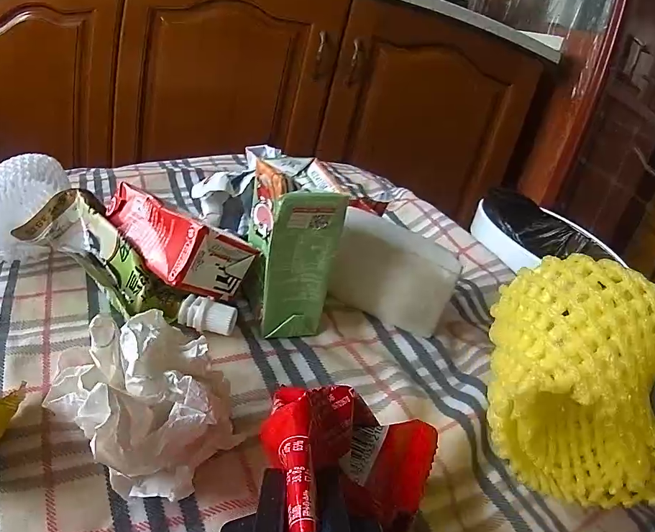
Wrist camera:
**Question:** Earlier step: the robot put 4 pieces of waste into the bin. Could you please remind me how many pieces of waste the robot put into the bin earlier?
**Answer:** The robot put 4 pieces of waste into the bin.

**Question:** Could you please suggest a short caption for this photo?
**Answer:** Sorting used packaging on a table

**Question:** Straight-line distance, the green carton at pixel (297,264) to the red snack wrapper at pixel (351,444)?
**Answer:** Around 11.4 centimetres, point to point.

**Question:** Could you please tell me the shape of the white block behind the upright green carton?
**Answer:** Rectangular block

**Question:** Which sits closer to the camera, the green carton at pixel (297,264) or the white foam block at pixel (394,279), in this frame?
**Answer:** The green carton, I think.

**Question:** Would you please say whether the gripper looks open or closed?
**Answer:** Closed on a red wrapper

